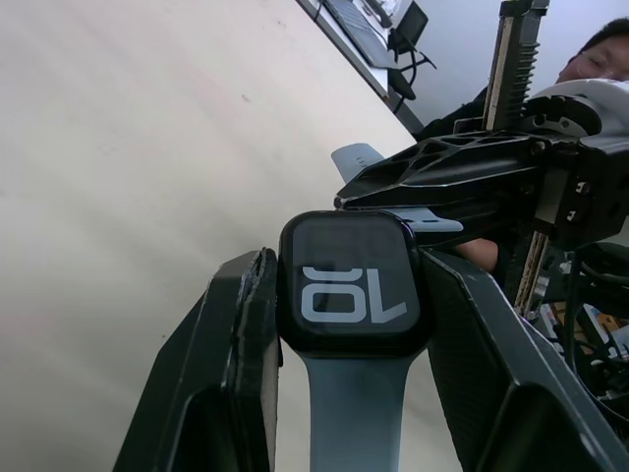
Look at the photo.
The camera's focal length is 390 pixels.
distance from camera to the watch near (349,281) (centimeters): 8.9
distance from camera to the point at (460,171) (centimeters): 11.5
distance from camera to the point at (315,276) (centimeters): 9.0
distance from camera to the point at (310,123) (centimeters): 35.6
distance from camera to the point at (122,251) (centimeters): 15.0
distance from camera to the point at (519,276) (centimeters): 15.4
